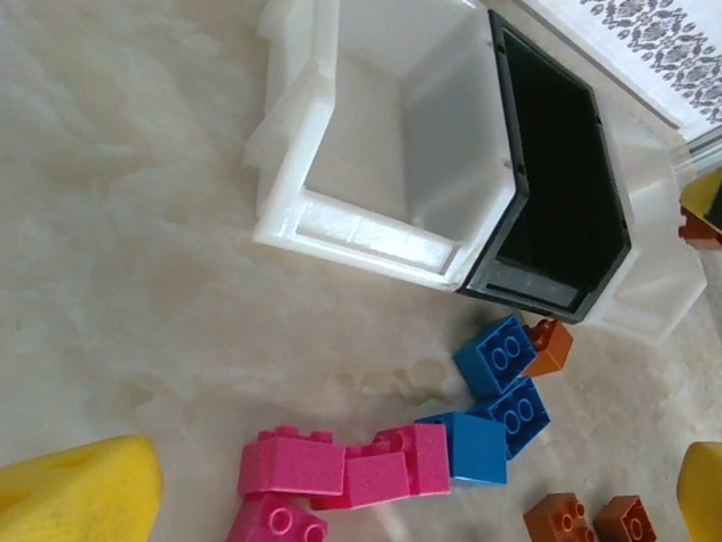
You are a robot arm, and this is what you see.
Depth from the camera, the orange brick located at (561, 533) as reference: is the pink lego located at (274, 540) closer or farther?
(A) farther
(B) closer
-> B
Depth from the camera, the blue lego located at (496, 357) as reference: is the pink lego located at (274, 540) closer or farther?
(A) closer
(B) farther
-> A
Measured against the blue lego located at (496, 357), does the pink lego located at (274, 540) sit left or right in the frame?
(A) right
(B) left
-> B
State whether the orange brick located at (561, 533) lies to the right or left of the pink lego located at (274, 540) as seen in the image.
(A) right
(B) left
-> A
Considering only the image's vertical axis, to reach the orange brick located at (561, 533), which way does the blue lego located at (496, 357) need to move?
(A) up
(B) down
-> B
